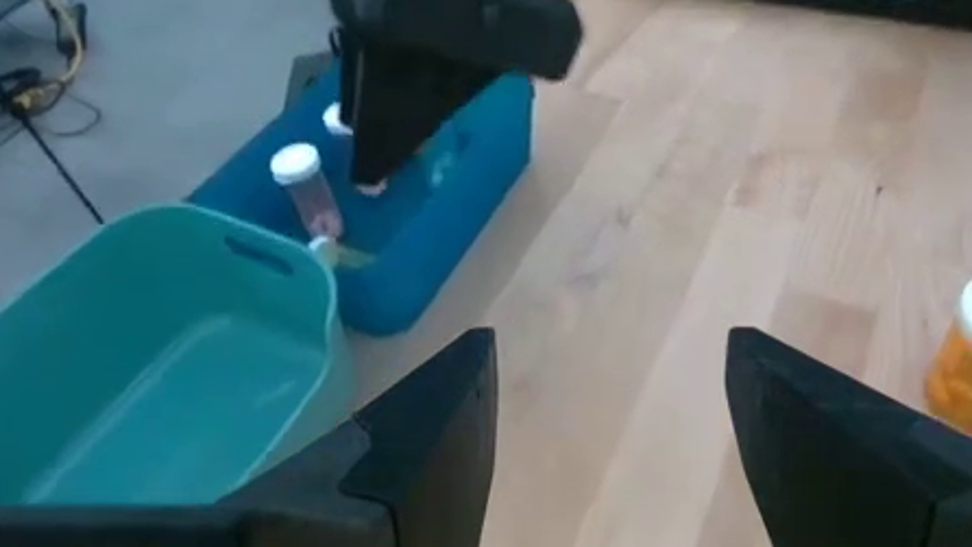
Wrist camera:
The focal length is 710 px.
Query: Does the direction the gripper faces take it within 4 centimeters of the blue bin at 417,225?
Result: No.
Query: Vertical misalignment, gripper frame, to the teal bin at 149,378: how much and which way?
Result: Moving 13.9 centimeters down aligns it.
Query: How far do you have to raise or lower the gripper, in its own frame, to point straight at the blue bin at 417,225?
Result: You'd move 5.7 centimeters down.
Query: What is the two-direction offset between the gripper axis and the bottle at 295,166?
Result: Move the gripper 15.1 centimeters left and 3.9 centimeters down.
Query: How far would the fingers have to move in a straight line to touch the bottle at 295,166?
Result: Around 32.0 centimeters to the bottle at 295,166.
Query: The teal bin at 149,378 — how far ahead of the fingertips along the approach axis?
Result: Looks like 22.5 centimeters.
